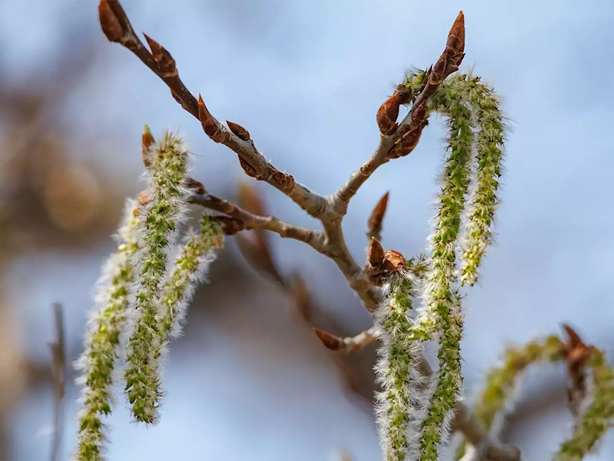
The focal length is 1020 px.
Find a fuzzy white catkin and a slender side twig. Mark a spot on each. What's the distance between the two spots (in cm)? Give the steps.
Fuzzy white catkin: pixel (153, 272), depth ~ 18.1 cm
Slender side twig: pixel (260, 221), depth ~ 22.0 cm
Difference in the image plane ~ 2.0 cm
Depth difference = 22.0 - 18.1 = 3.9 cm
Total distance = sqrt(difference in the image plane**2 + depth difference**2) = sqrt(2.0**2 + 3.9**2) = 4.4 cm
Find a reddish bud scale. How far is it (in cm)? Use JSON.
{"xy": [456, 41], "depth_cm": 17.9}
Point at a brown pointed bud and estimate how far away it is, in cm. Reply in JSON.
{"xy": [576, 358], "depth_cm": 25.1}
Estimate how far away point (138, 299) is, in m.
0.180
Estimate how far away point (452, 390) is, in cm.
17.4
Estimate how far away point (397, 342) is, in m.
0.179
